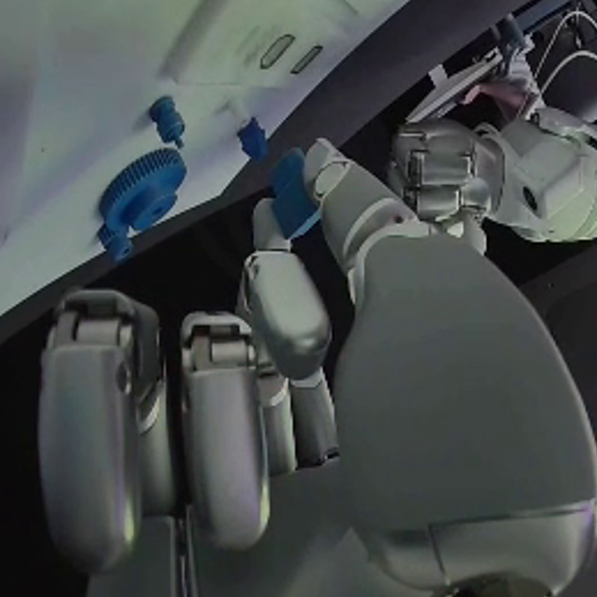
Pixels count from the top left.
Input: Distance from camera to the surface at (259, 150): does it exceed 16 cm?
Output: yes
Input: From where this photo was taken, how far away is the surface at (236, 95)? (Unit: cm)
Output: The camera is 18.3 cm from the surface at (236, 95).
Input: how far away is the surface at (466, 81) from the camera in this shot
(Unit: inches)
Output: Close to 44.2 in.
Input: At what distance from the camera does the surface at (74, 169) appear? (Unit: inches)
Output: The surface at (74, 169) sits about 5.0 in away.
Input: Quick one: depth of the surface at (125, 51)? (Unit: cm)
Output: That's 9.5 cm.
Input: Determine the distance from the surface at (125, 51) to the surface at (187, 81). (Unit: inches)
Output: I'd say 1.4 in.
